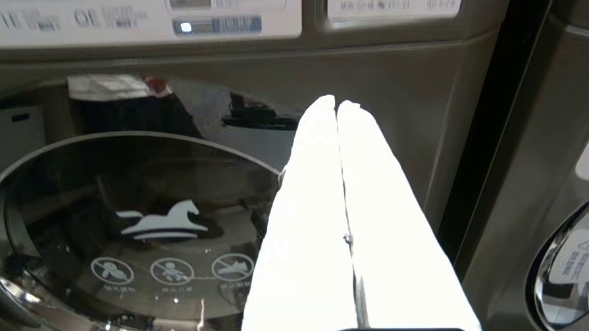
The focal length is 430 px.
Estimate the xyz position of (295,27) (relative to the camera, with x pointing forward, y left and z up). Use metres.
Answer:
(0.317, -0.001, 0.103)

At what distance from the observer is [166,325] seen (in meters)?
0.64

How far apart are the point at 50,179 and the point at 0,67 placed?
15.0cm

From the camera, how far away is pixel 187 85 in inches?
14.05

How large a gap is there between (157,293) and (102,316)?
114 millimetres

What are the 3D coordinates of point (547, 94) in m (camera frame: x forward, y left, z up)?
(0.397, -0.238, 0.067)

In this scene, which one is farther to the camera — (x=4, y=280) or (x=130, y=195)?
(x=4, y=280)

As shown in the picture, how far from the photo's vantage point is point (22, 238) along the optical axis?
0.51 m

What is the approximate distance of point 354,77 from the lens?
35.6 centimetres

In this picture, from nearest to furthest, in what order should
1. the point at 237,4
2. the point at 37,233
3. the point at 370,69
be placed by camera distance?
the point at 237,4, the point at 370,69, the point at 37,233

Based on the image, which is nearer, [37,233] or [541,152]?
[541,152]

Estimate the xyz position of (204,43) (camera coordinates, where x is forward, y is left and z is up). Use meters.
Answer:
(0.321, 0.067, 0.092)

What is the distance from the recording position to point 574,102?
15.25 inches

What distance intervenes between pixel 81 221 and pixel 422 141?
1.271 feet

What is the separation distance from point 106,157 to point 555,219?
1.615 feet

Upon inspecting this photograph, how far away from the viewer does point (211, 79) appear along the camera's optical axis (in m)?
0.34

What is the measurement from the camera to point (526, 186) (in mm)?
468

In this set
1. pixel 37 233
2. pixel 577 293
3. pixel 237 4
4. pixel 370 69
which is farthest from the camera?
pixel 577 293

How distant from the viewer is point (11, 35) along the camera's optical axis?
31.4 cm

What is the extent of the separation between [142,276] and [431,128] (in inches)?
15.75

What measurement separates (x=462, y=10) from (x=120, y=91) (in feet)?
0.94

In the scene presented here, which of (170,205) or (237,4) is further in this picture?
(170,205)

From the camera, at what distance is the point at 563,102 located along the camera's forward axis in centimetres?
39.3
